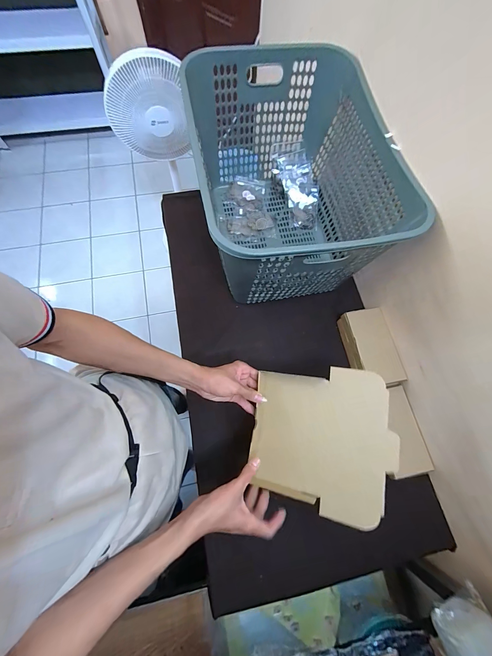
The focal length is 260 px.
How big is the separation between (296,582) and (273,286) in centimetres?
63.8

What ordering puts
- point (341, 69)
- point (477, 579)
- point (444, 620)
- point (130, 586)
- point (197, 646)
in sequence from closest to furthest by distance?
1. point (130, 586)
2. point (444, 620)
3. point (477, 579)
4. point (341, 69)
5. point (197, 646)

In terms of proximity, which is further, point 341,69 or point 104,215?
point 104,215

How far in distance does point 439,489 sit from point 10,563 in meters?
0.773

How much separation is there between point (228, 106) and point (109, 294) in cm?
132.6

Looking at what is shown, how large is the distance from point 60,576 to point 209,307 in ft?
1.945

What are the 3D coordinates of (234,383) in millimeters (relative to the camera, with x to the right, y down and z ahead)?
(-22, 102, 491)

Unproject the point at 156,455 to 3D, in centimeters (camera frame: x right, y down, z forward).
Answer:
(-14.7, 20.8, 43.8)

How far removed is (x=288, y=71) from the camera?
26.10 inches

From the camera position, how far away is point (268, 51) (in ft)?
2.057

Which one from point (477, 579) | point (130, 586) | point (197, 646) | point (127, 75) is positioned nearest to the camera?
point (130, 586)

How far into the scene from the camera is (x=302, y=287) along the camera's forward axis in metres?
0.658

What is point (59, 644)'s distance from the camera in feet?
1.035

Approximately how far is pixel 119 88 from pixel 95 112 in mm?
1543

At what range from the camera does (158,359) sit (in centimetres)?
47.5

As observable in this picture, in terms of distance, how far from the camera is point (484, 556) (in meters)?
0.540

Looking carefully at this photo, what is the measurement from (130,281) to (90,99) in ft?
5.131

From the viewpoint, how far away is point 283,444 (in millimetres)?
497

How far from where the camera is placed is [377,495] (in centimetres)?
43.6

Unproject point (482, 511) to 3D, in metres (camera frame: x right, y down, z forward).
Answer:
(0.486, 0.377, 0.549)

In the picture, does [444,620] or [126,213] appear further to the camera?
[126,213]

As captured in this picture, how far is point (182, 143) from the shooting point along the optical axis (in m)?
1.028

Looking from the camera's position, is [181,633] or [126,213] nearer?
[181,633]
